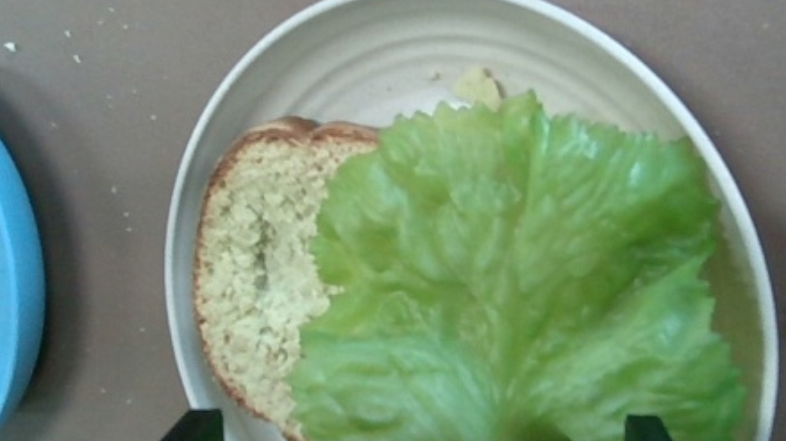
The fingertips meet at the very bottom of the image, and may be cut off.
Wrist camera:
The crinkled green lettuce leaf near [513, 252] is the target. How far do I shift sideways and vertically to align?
right by 1.9 cm, up by 4.3 cm
